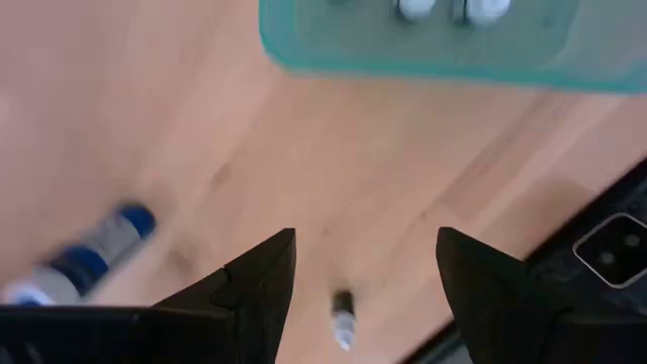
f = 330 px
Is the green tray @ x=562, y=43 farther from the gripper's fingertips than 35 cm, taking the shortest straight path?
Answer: No.
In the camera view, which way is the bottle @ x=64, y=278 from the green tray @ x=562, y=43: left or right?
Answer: Left.
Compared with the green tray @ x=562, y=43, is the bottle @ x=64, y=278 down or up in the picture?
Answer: Down.
